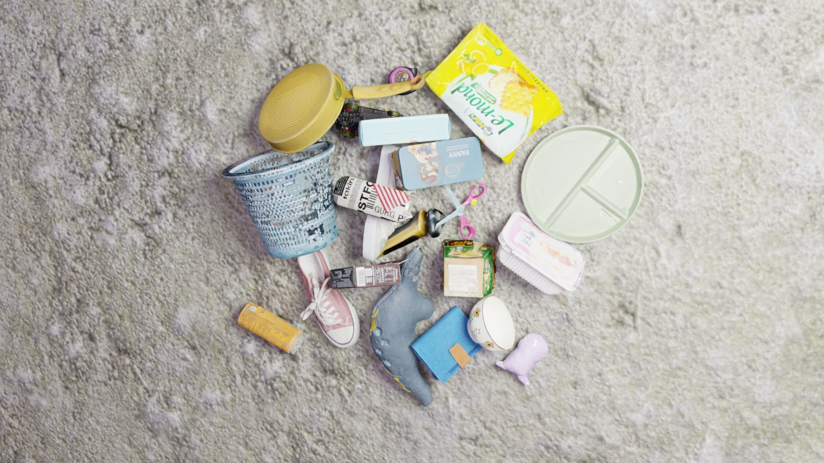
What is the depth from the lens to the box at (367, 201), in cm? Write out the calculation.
Edges: (333, 188), (409, 210)
Real span parallel to the image plane ≈ 15.2 cm
Apparent span = sqrt((409 - 333)^2 + (210 - 188)^2) = 79 px
Focal length ≈ 590 px
Depth = focal length * real span / apparent span = 590 * 15.2 / 79 = 113.5 cm
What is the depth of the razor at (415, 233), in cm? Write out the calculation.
Edges: (379, 255), (443, 214)
Real span parallel to the image plane ≈ 16.0 cm
Apparent span = sqrt((443 - 379)^2 + (255 - 214)^2) = 76 px
Depth = focal length * real span / apparent span = 590 * 16.0 / 76 = 124.2 cm
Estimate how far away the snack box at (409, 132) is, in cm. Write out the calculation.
Edges: (358, 134), (450, 126)
Real span parallel to the image plane ≈ 18.1 cm
Apparent span = sqrt((450 - 358)^2 + (134 - 126)^2) = 92 px
Depth = focal length * real span / apparent span = 590 * 18.1 / 92 = 116.1 cm
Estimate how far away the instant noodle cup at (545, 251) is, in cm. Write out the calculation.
Edges: (501, 230), (579, 283)
Real span parallel to the image plane ≈ 18.3 cm
Apparent span = sqrt((579 - 501)^2 + (283 - 230)^2) = 94 px
Depth = focal length * real span / apparent span = 590 * 18.3 / 94 = 114.9 cm
